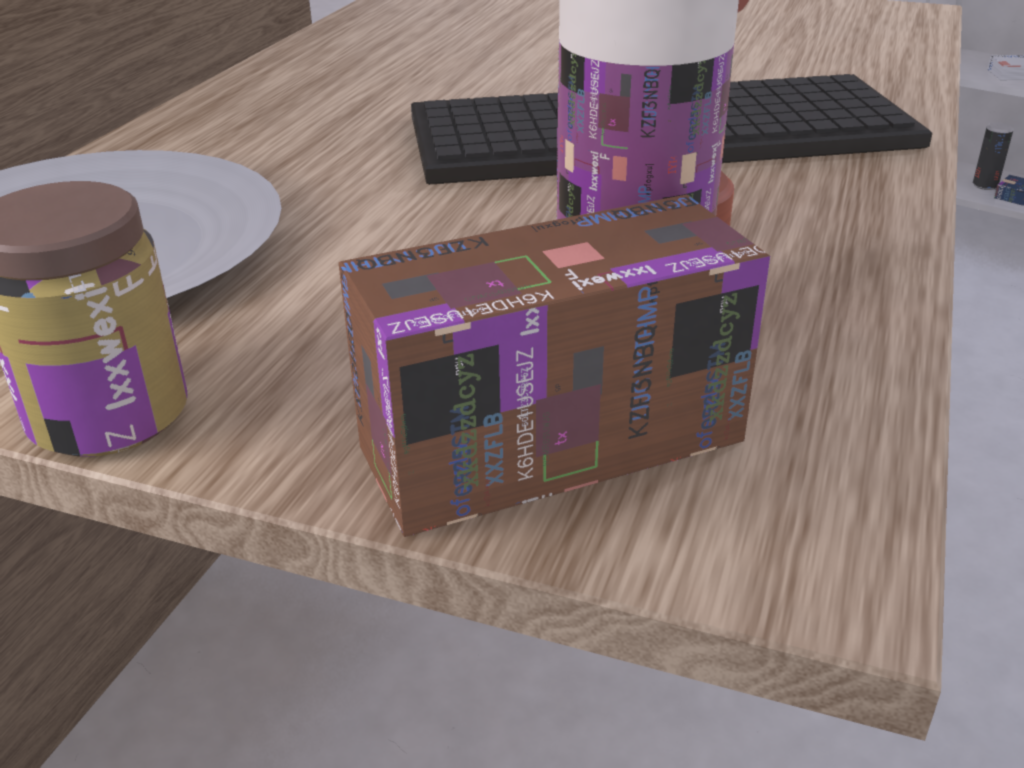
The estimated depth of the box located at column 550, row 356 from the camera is sixteen inches.
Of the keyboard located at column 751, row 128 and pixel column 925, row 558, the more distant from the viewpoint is the keyboard located at column 751, row 128.
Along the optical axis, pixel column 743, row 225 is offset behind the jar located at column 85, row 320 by nine inches.
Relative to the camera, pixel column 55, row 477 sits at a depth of eighteen inches.
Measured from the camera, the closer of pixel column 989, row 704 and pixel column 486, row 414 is pixel column 486, row 414.
